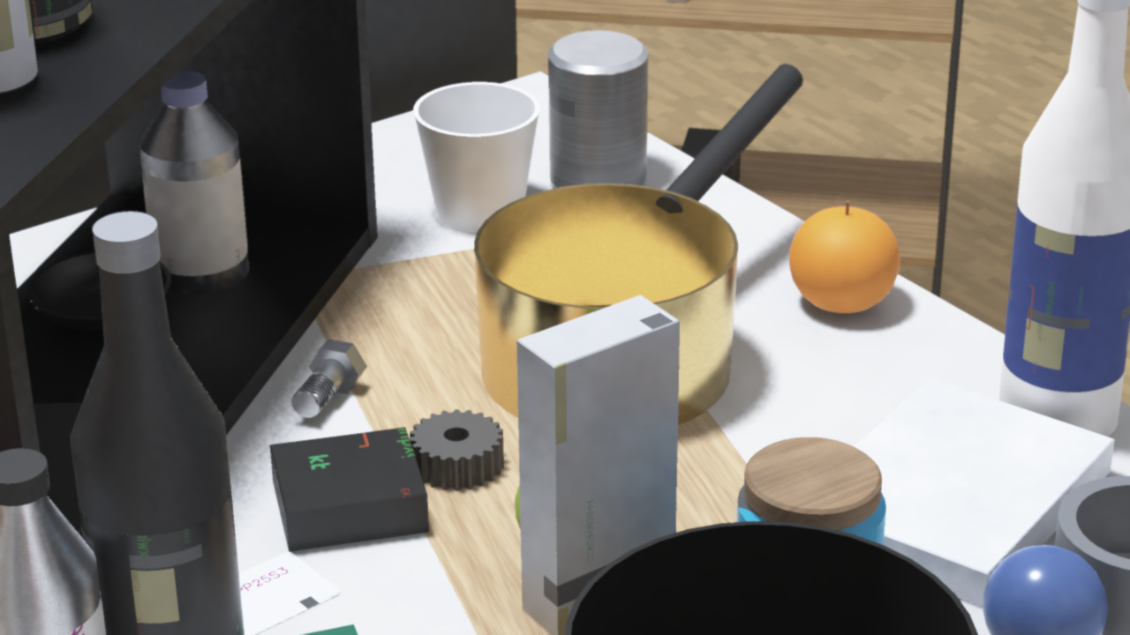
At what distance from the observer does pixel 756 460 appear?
131.7cm

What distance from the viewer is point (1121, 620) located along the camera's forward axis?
52.82 inches

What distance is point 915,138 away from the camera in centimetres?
359.9

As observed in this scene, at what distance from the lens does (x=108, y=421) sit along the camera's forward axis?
1.17 metres

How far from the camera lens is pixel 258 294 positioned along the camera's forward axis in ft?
5.45

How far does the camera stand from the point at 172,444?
45.95 inches

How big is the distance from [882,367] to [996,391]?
0.08 metres

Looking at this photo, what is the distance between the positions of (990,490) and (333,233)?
0.54 meters

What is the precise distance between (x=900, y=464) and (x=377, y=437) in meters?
0.32

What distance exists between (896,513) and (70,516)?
48.3cm

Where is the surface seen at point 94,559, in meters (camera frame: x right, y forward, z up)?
(-0.230, 1.181, -0.118)

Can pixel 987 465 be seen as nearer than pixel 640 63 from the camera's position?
Yes

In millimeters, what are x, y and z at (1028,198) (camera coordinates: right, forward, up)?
(279, 1457, 71)

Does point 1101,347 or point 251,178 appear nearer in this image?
point 1101,347

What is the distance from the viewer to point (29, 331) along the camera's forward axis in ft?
5.31

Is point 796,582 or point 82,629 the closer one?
point 82,629

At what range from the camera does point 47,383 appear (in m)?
1.56
